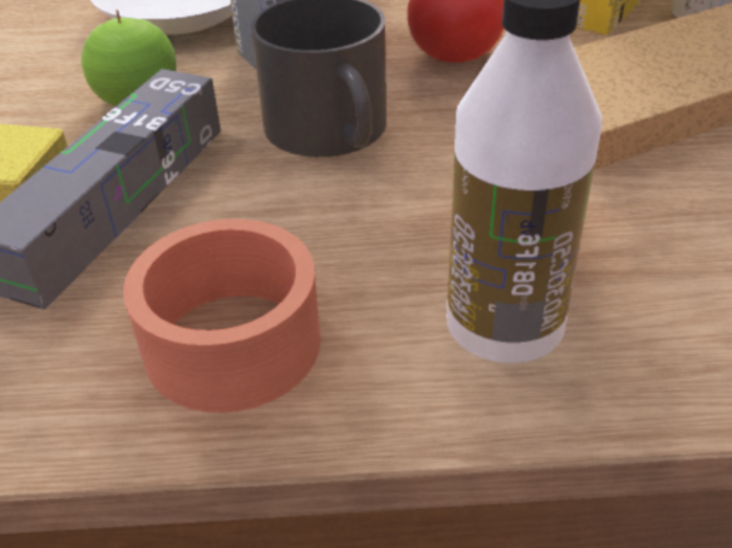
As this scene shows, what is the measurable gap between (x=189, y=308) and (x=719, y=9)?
491 mm

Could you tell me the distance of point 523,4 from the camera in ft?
1.066

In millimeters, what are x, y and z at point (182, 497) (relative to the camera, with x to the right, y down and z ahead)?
(-84, 103, 381)

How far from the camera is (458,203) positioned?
15.29 inches

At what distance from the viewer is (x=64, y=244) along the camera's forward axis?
18.55 inches

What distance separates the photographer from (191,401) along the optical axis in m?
0.406

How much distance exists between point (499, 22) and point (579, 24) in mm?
108

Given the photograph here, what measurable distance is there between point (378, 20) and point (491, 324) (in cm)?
26.0

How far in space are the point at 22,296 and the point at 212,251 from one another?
115 mm

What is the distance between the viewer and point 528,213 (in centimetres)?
36.6

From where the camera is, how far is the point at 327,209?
0.533 metres

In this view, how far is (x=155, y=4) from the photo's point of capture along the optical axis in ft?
2.543

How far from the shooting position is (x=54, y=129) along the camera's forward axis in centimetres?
54.8

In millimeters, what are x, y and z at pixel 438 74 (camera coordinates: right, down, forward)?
(58, -159, 664)

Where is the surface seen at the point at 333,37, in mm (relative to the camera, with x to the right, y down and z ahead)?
(-24, -174, 613)

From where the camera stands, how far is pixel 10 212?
1.527 feet
